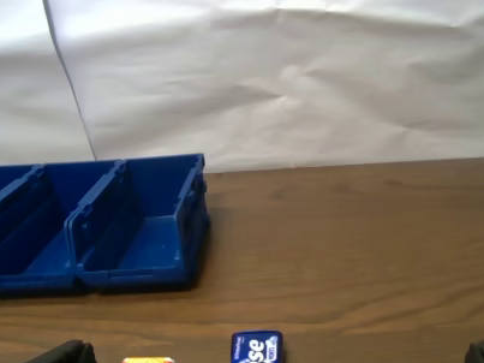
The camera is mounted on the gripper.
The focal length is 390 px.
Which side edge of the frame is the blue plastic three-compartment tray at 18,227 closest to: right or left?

left

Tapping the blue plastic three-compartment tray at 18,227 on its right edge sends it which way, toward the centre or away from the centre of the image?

away from the centre

